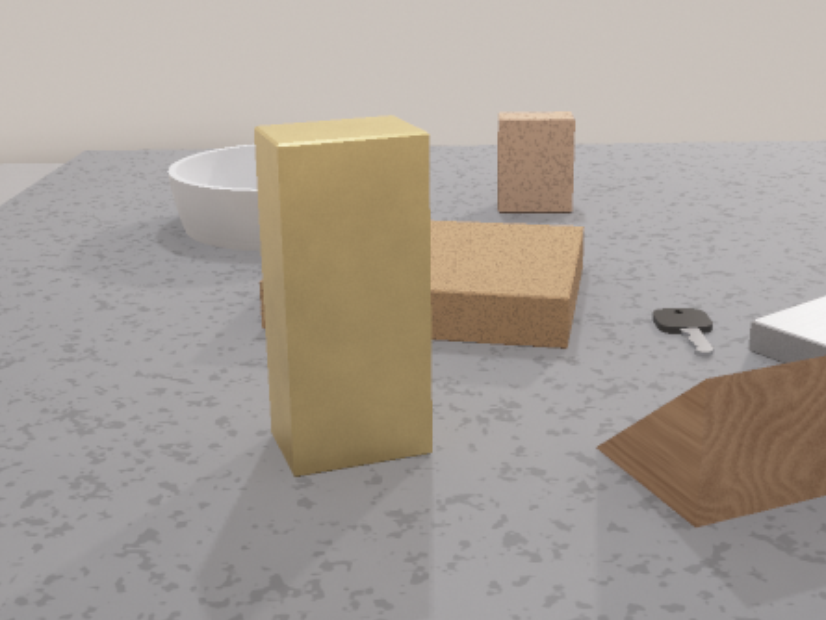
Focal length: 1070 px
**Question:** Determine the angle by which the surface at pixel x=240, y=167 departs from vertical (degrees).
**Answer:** 9°

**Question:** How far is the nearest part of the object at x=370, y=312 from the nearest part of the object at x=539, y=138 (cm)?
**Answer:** 28 cm

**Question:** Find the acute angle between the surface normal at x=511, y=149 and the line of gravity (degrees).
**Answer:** 90°

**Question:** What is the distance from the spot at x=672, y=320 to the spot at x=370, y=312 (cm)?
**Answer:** 18 cm

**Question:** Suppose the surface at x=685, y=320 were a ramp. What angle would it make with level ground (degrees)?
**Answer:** 2°

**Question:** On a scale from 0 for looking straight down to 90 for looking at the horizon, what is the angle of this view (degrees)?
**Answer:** 70°

